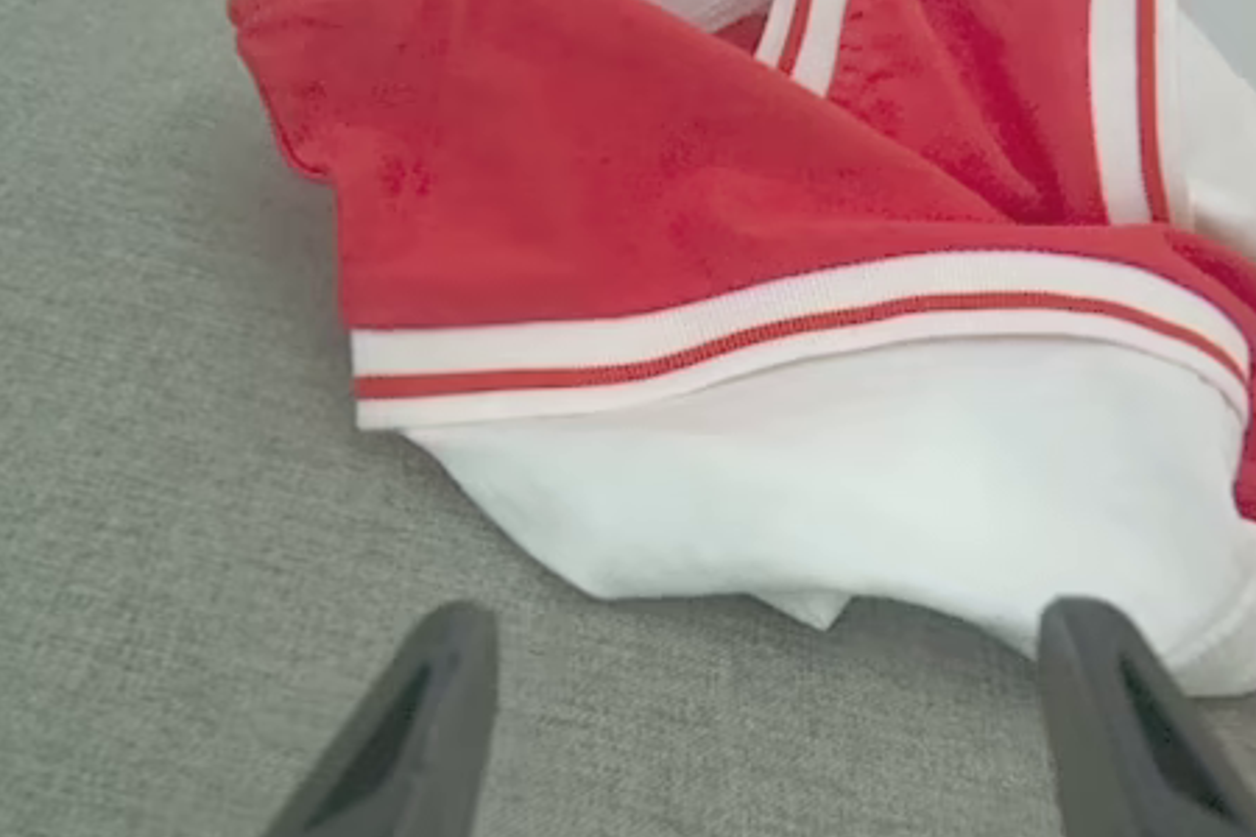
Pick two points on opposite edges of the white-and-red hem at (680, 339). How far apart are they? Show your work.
Physical size ≈ 14.3 cm
Edge pixels: (352, 343), (1240, 334)
Apparent size = √((1240 − 352)² + (343 − 334)²) = 888 px
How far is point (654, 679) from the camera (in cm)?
19.0
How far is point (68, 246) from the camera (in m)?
0.212
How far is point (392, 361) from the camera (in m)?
0.195
